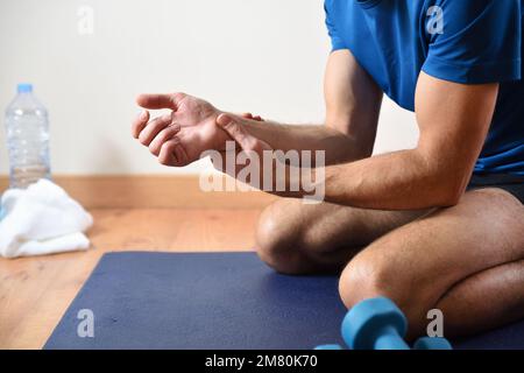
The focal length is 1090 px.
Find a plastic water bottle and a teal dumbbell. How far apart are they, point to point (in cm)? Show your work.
Plastic water bottle: at (27, 139), depth ~ 241.7 cm
Teal dumbbell: at (380, 329), depth ~ 131.4 cm
Gap in the image plane ~ 72.1 cm
Depth gap = 241.7 - 131.4 = 110.3 cm
Total distance = sqrt(gap in the image plane**2 + depth gap**2) = sqrt(72.1**2 + 110.3**2) = 131.8 cm
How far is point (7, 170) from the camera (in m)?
2.348
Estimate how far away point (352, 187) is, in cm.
152.0
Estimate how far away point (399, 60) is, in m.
1.625
